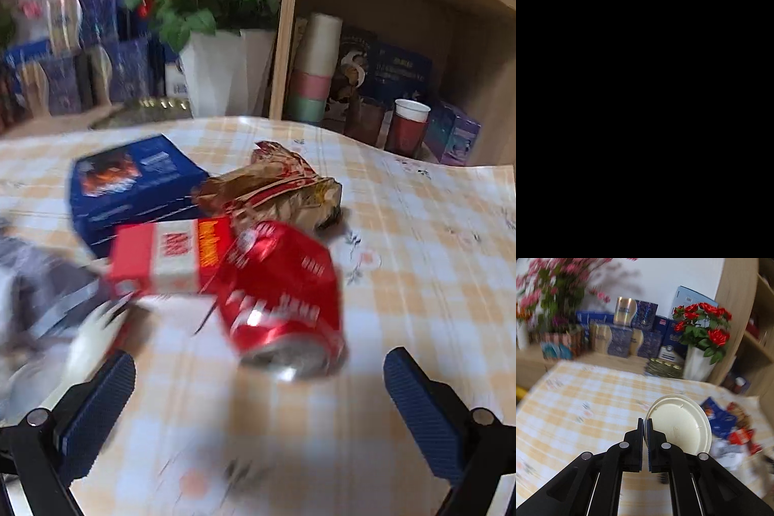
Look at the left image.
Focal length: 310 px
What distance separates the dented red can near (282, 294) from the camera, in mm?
Relative to the camera, the dented red can near (282, 294) sits at a depth of 175 mm.

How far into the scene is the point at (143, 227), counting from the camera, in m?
Relative to the camera, the point at (143, 227) sits at a depth of 0.229 m.

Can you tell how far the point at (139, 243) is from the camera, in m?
The depth of the point at (139, 243) is 0.217 m.

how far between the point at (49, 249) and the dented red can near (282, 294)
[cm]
The real-world distance between the point at (49, 249) and the dented red can near (282, 294) is approximately 23.4 cm.

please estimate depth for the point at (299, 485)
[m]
The distance from the camera to the point at (299, 485) is 0.142 m.

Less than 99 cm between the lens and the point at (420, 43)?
Yes.

